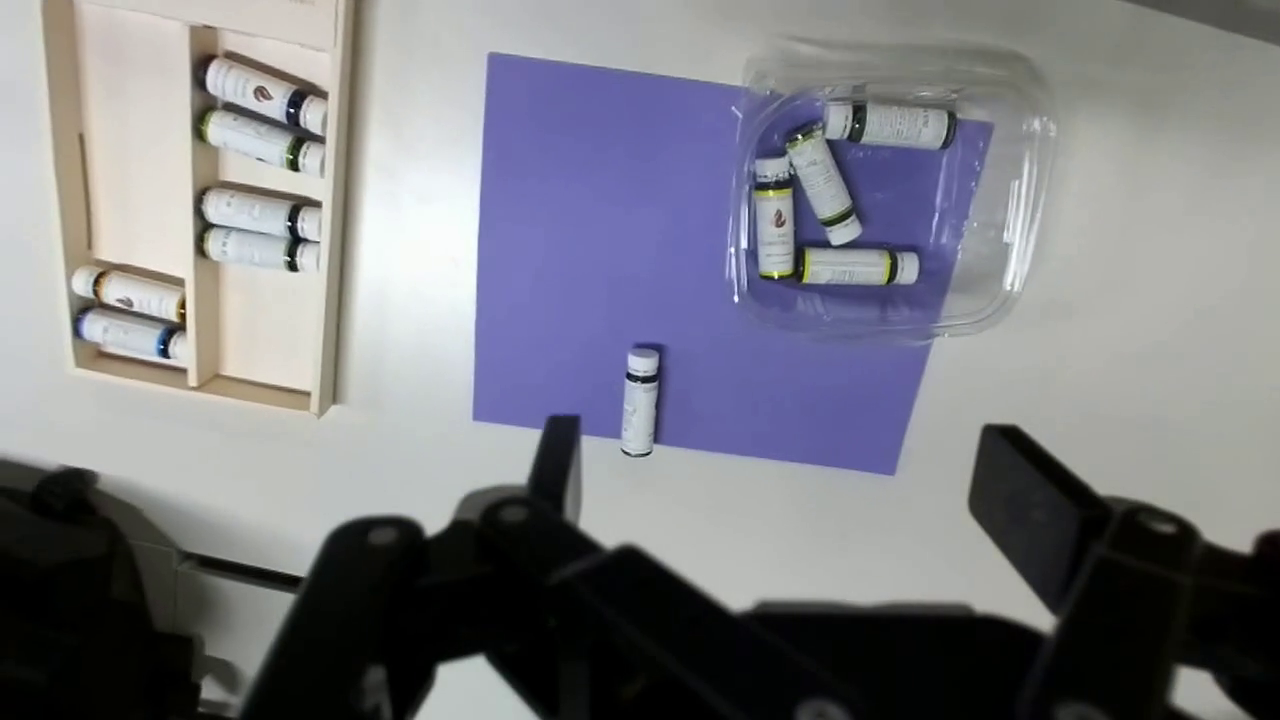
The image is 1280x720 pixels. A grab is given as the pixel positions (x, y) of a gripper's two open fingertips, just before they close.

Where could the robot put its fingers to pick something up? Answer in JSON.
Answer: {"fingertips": [[609, 399], [668, 401]]}

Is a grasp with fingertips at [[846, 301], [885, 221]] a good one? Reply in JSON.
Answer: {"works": true}

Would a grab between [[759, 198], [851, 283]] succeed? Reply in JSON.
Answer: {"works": false, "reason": "too_narrow"}

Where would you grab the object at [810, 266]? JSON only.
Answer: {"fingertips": [[738, 205], [870, 198]]}

